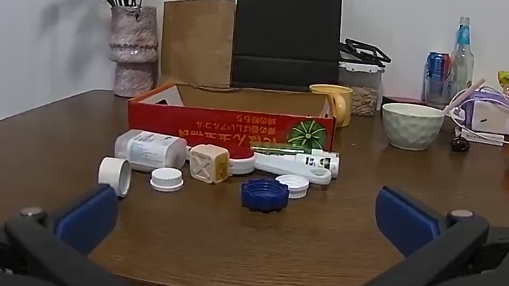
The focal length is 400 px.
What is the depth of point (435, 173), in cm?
55.3
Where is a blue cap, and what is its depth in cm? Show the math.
Location: (260, 194)
Endpoints: (241, 195), (288, 195)
Apparent span = 288 − 241 = 47 px
Actual span ≈ 5.2 cm
Depth = focal length × actual span / apparent span = 400 × 5.2 / 47 = 44.3 cm
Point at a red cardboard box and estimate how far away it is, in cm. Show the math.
Location: (239, 117)
Endpoints: (128, 115), (334, 128)
Apparent span = √((334 − 128)² + (128 − 115)²) = 206 px
Actual span ≈ 32.6 cm
Depth = focal length × actual span / apparent span = 400 × 32.6 / 206 = 63.3 cm
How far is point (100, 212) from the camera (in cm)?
11.1
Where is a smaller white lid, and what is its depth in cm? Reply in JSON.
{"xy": [299, 184], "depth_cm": 46.6}
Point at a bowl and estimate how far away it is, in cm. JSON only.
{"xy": [411, 127], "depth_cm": 65.1}
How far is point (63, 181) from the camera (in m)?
0.467
